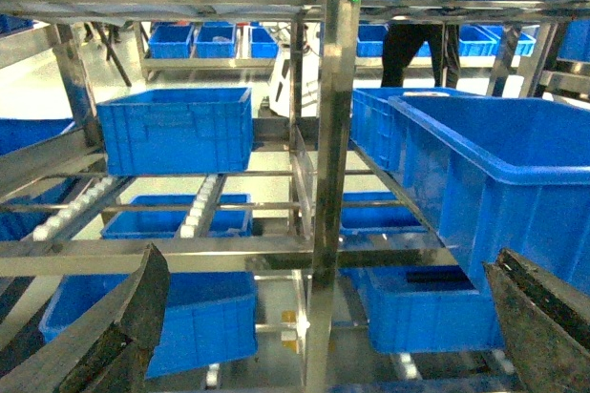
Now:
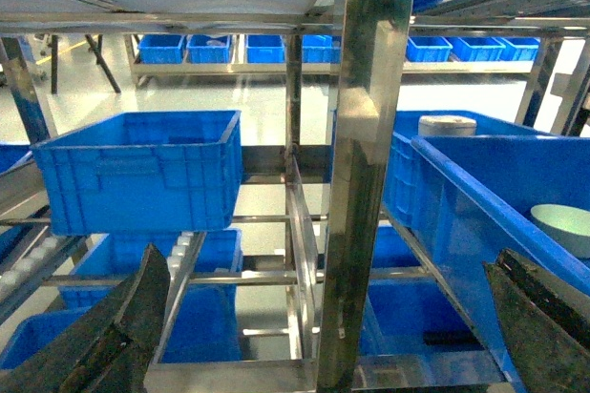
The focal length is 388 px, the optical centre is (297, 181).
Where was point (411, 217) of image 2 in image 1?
[389, 161]
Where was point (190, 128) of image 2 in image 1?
[208, 102]
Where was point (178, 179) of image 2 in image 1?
[207, 131]
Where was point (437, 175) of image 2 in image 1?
[405, 121]
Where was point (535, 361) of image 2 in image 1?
on the gripper
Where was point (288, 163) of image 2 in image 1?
[292, 132]
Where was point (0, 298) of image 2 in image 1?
[82, 209]
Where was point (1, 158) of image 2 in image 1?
[43, 131]
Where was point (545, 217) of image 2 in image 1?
hidden
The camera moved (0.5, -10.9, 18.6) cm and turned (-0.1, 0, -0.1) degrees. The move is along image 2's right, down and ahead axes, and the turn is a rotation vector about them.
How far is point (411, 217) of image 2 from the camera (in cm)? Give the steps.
In image 1: (389, 161)
Lens distortion: small
Without the rotation = (389, 161) rotated by (0.1, 0, 0.1) degrees = (389, 160)
Disparity in y = 160 - 217 = -57 px
Pixels from centre = 160 - 181 = -21 px
Depth = (focal length * move down - pixels from centre * move ahead) / disparity = (388 * (-10.9) - (-21) * 18.6) / (-57) = (-4229.2 - (-390.6)) / (-57) = -3838.6 / (-57) = 67.3 cm
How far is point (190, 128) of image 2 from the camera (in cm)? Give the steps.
In image 1: (208, 102)
Lens distortion: small
Without the rotation = (208, 102) rotated by (0.1, 0, 0.1) degrees = (208, 101)
Disparity in y = 101 - 128 = -27 px
Pixels from centre = 101 - 181 = -80 px
Depth = (focal length * move down - pixels from centre * move ahead) / disparity = (388 * (-10.9) - (-80) * 18.6) / (-27) = (-4229.2 - (-1488)) / (-27) = -2741.2 / (-27) = 101.5 cm
